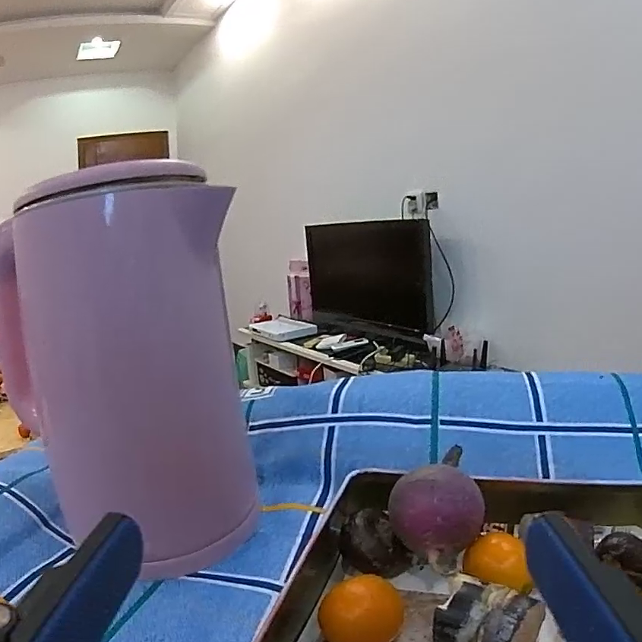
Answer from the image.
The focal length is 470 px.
Where is the orange at pixel (361,612) relative to the cut dark chunk in the image, left or right?
left

If the fingers spread to 21 millimeters, is the purple round fruit at pixel (435,501) too wide for them?
yes

In terms of the image's left and right, which way does the lilac kettle go to reach the cut dark chunk?
right

If the purple round fruit at pixel (435,501) were picked up and set down at the lilac kettle, which way would it have moved across the image: left or right?
left

Toward the lilac kettle, does the cut dark chunk need to move up or down in the image?
up

In this photo, which way must the orange at pixel (361,612) travel vertically to reach the lilac kettle: up or down?
up

As seen in the frame, should the orange at pixel (361,612) be carried up or down to reach the purple round fruit at pixel (435,501)?
up

